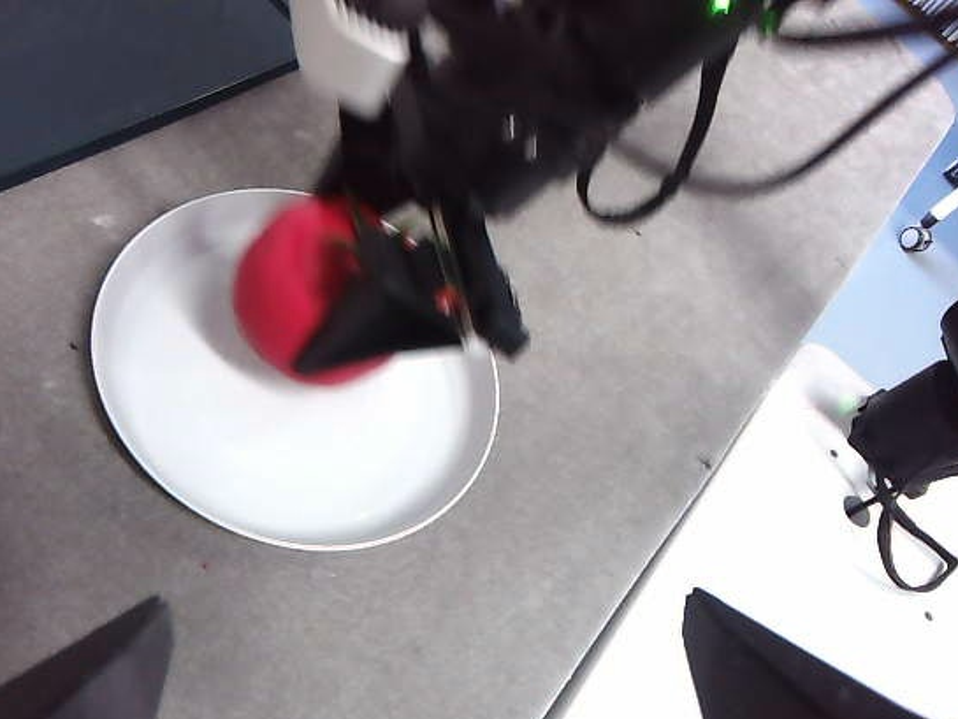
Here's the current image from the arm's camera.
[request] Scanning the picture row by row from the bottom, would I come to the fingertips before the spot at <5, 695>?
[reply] No.
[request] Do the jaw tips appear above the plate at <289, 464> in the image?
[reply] No.
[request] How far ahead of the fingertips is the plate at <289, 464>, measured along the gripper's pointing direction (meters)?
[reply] About 0.219 meters.
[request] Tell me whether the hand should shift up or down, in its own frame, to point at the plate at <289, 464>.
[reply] Down.
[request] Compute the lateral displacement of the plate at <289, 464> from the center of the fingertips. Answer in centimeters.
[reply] Left 6.3 centimeters.
